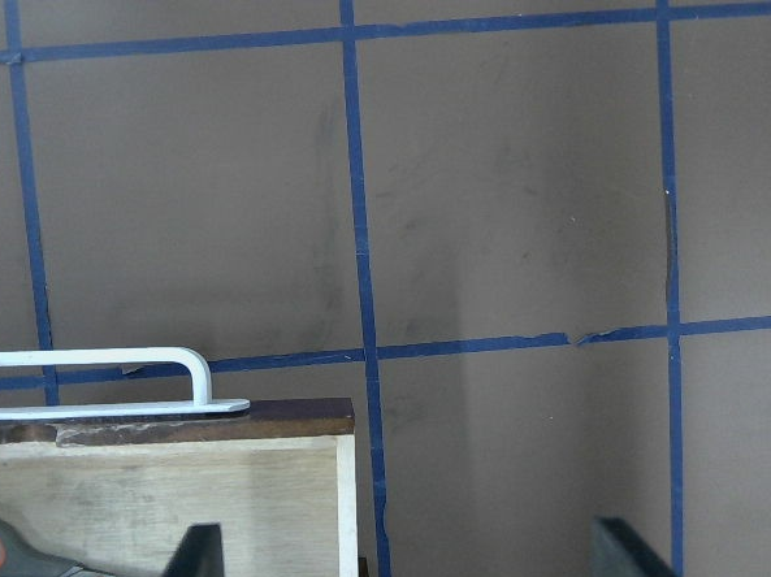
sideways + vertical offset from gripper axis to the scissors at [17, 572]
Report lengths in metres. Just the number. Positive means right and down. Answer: -0.20, 0.10
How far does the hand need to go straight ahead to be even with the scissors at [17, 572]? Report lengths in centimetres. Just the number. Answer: 17
